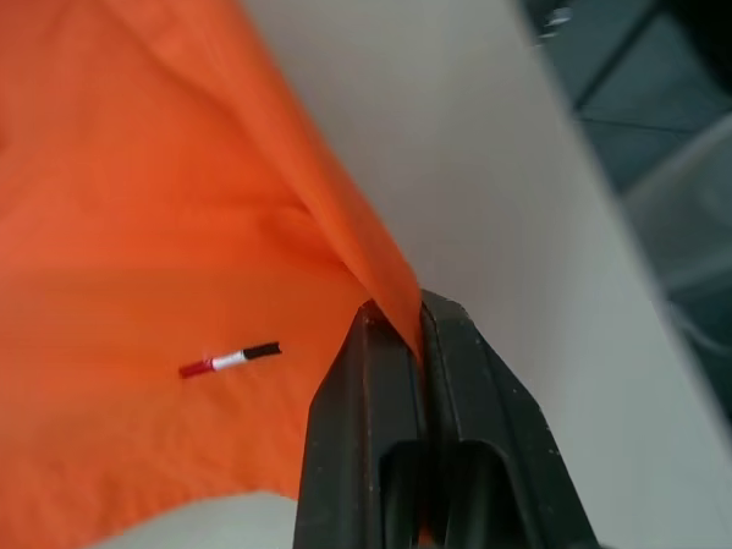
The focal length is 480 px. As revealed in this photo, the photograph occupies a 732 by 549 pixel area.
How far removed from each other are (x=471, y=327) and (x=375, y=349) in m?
0.016

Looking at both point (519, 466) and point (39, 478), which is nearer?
point (519, 466)

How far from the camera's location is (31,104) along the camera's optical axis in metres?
0.170

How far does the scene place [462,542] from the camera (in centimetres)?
6.3

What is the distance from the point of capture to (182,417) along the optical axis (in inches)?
5.89

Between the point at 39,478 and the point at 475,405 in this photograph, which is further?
the point at 39,478

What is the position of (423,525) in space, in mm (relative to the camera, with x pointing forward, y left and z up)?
(67, -8, -35)

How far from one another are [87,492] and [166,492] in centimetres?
2.9

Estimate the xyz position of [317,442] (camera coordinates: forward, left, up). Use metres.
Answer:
(0.063, 0.006, -0.022)

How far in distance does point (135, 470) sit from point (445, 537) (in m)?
0.125

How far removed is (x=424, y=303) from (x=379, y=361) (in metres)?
0.016

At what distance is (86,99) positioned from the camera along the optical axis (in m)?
0.168

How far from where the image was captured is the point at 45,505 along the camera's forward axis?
158 mm

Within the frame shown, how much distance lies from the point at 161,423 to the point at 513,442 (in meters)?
0.125

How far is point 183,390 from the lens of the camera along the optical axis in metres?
0.151

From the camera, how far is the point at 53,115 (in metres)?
0.170

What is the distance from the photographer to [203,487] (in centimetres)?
14.7

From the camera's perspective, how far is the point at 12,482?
0.522ft

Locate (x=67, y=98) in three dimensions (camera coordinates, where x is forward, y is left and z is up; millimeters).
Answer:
(169, 105, 63)
